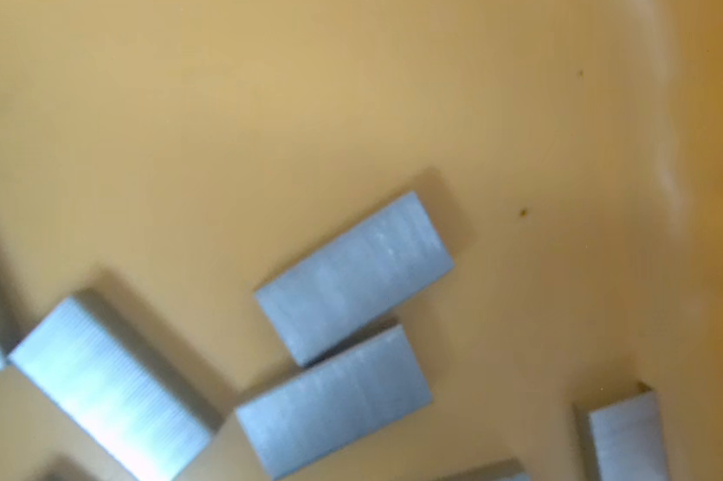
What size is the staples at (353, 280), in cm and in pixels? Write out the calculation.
Actual size ≈ 2.7 cm
Opposite edges: (276, 331), (435, 227)
Apparent size = √((435 − 276)² + (331 − 227)²) = 190 px
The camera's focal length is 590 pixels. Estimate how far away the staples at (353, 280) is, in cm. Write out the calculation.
Depth = focal length × actual size / apparent size = 590 × 2.7 / 190 = 8.4 cm
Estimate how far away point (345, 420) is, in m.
0.089
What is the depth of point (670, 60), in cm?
9.2
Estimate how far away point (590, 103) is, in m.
0.092
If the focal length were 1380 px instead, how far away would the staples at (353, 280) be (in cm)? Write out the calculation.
Depth = focal length × actual size / apparent size = 1380 × 2.7 / 190 = 19.6 cm
